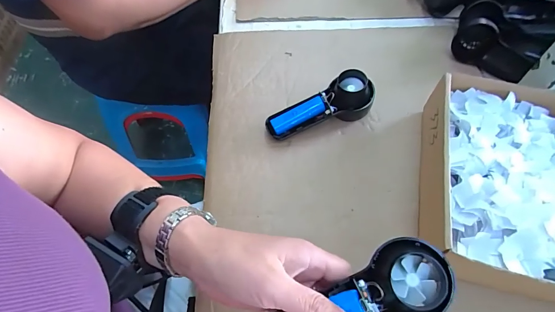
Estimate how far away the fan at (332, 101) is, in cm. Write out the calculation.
Opposite edges: (277, 139), (372, 81)
Physical span: about 14.9 cm
Span in the image = sqrt((372 - 277)^2 + (139 - 81)^2) = 111 px
Focal length: about 330 px
Distance from the camera = focal length * physical span / span in the image = 330 * 14.9 / 111 = 44.3 cm
